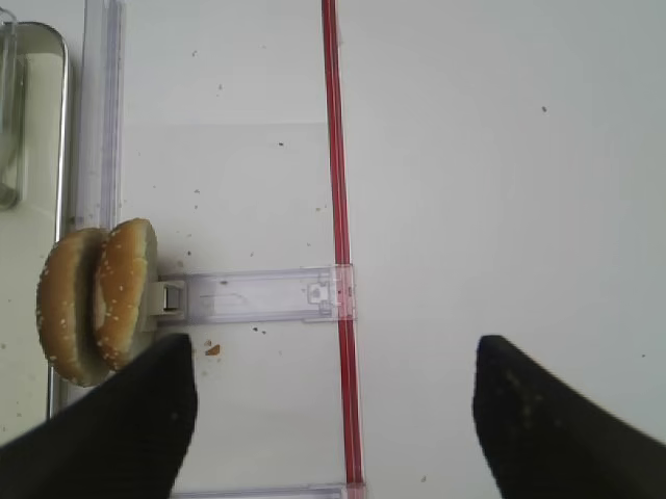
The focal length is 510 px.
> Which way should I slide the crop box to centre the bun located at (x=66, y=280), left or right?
Left.
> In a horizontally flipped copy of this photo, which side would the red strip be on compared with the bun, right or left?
Left.
